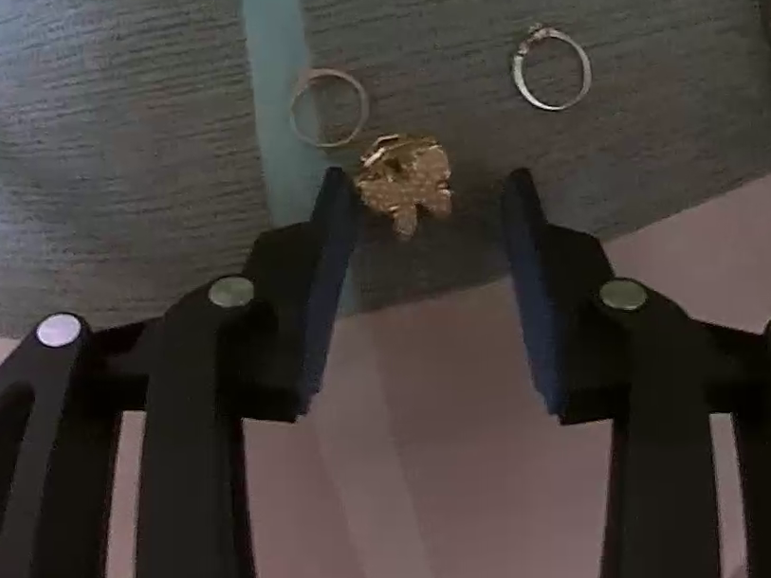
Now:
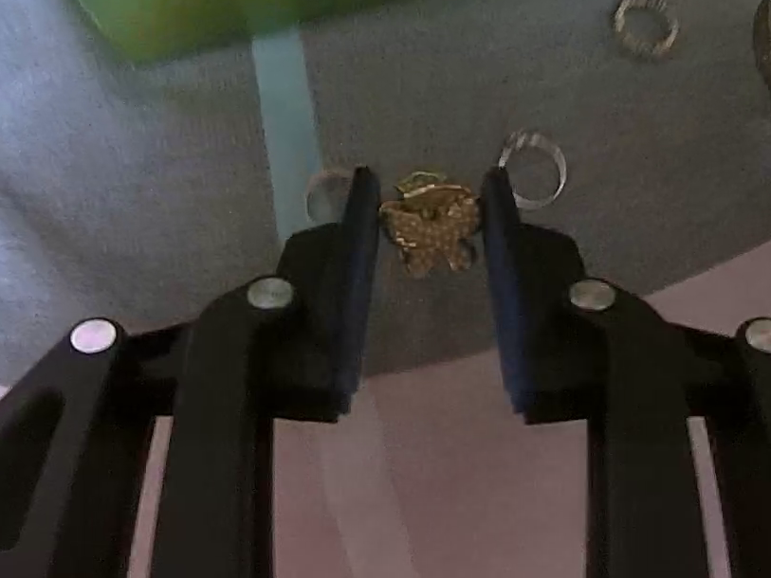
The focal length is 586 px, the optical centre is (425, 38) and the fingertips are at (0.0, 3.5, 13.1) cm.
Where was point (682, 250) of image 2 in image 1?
[704, 168]
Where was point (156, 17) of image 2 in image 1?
out of view
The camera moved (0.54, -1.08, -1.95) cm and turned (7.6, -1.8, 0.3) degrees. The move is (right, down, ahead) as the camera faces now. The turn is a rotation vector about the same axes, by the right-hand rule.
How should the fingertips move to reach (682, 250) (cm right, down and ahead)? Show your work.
Same point in image 1: (704, 168)
Lens distortion: noticeable, but triangulation still works here
With the camera's turn undone = (704, 168) rotated by (-7.6, 1.8, -0.3) degrees = (740, 254)
Parallax in x = 740 - 682 = 58 px
Pixels from centre = 740 - 425 = 315 px
Depth = (focal length * move right - pixels from centre * move ahead) / parallax = (586 * 0.54 - 315 * (-1.95)) / 58 = (316.44 - (-614.25)) / 58 = 930.69 / 58 = 16.0 cm
Right of the camera: about 7.9 cm
Down from the camera: about 6.6 cm
Offset = (right, down, depth) - fingertips = (7.9, 6.6, 16.0) - (0.0, 3.5, 13.1) = (7.9, 3.1, 2.9) cm
Would the fingertips close on that exact spot? no
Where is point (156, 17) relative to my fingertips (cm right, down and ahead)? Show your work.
Same point in image 1: out of view, so can't triangulate
Estimated depth: about 14.7 cm
Right of the camera: about -7.3 cm
Down from the camera: about -0.6 cm
Offset = (right, down, depth) - fingertips = (-7.3, -0.6, 14.7) - (0.0, 3.5, 13.1) = (-7.3, -4.1, 1.6) cm
Would the fingertips close on that exact spot? no
